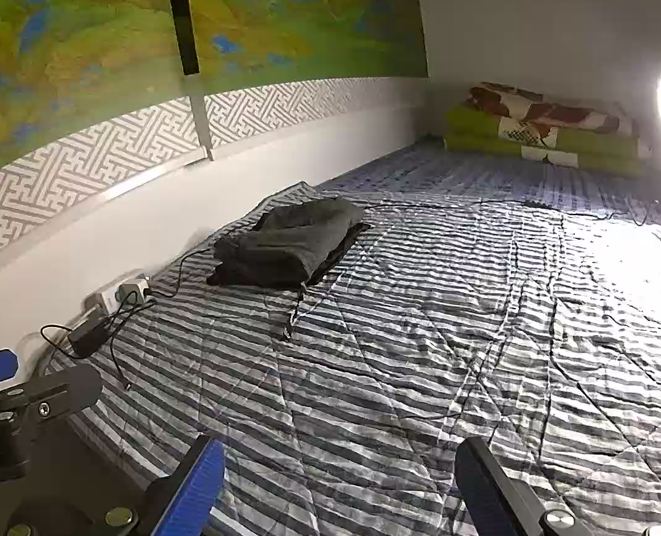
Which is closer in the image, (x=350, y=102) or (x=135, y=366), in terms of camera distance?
(x=135, y=366)

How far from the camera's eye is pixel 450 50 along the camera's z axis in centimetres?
153.6

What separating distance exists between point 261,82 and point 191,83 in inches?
8.27

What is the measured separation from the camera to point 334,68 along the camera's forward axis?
1.071 metres

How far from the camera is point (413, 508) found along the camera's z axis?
0.246 meters

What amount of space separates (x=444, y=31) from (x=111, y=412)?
6.275ft

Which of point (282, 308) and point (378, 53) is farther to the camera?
point (378, 53)

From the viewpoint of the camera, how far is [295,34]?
896 millimetres

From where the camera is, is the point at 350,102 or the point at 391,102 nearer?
the point at 350,102

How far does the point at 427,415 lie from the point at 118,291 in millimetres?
595

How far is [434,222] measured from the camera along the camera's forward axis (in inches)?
29.77

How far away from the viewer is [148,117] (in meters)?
0.642

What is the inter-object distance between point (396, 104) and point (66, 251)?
130.0 cm

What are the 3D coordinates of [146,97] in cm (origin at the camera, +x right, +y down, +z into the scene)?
(-35.4, -34.9, 62.2)

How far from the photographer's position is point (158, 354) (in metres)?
0.489

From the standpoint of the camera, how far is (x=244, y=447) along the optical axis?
0.332 meters

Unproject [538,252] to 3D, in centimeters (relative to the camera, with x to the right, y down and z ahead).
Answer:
(35.6, -3.8, 58.2)

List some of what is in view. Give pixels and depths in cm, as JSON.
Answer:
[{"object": "pants", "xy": [287, 247], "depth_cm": 61.0}]
